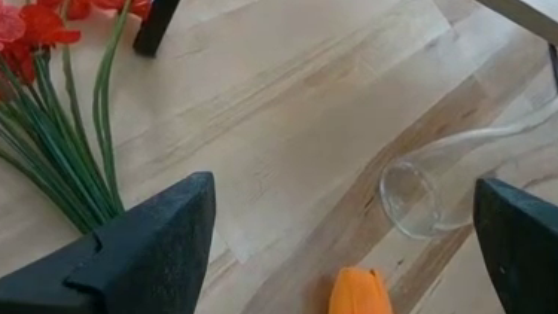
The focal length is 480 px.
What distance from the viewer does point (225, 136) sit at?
0.288 metres

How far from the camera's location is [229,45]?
1.018ft

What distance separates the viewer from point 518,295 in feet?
0.290

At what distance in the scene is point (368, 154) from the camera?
1.087ft

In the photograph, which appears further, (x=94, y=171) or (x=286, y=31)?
(x=286, y=31)

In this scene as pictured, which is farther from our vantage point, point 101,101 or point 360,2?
point 360,2

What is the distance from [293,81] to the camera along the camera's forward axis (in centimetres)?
32.3

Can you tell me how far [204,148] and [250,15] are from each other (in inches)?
4.13

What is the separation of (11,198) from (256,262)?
0.124m

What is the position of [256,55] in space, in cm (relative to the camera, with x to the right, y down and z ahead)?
(-1.4, -6.7, 31.7)

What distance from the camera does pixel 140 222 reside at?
0.265 ft

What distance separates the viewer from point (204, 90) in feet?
0.956

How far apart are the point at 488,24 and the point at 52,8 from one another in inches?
15.15

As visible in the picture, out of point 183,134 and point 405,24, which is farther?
point 405,24

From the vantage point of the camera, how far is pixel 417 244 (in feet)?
1.064

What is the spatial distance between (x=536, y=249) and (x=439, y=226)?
0.873ft

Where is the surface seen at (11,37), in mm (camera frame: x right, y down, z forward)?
(-111, -50, 202)

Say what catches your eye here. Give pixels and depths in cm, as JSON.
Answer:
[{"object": "empty vase", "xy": [508, 155], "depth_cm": 29.9}, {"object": "orange tulip", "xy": [362, 310], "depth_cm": 25.5}]
